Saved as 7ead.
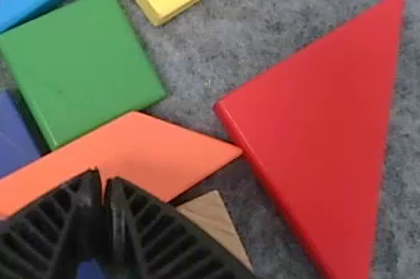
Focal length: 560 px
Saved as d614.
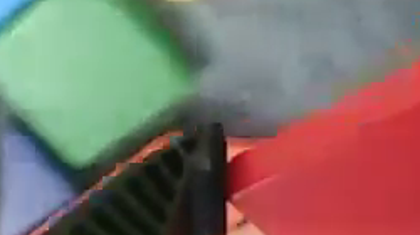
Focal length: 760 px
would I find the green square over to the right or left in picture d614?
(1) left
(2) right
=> (1) left
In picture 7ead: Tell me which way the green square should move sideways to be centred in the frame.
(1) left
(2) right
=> (2) right
